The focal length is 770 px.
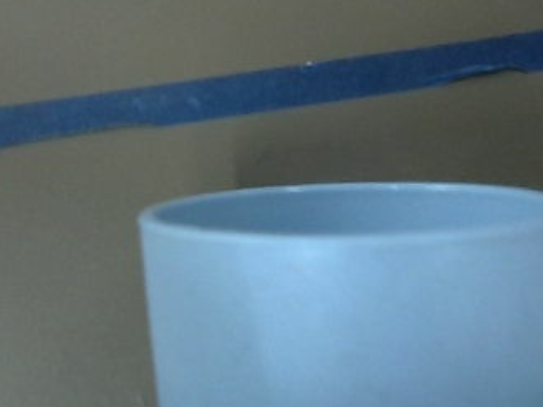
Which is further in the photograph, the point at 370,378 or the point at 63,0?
the point at 63,0

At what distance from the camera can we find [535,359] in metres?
0.135

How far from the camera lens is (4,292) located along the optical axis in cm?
18.2

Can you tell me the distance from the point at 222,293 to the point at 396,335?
0.029 m

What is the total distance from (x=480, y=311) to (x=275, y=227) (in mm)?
61

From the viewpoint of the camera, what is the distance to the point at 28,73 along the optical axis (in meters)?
0.181

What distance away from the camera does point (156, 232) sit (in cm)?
14.5

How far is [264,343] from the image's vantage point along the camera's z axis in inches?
4.87

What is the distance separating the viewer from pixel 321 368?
121 millimetres

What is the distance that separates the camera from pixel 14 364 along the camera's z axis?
182 millimetres

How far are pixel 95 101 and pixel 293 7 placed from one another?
0.051 m

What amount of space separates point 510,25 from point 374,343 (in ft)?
0.326

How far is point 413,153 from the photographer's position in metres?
0.182

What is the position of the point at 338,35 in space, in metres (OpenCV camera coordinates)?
(0.016, -0.040, 0.181)

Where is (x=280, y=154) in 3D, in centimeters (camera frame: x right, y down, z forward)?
(0.2, -1.2, 18.2)

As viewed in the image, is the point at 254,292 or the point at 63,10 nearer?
the point at 254,292

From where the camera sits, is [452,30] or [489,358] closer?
[489,358]

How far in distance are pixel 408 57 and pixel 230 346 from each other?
0.292 ft

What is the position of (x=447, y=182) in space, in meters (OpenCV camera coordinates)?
(0.042, -0.005, 0.182)

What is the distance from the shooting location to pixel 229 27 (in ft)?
0.594

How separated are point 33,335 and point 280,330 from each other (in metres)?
0.082
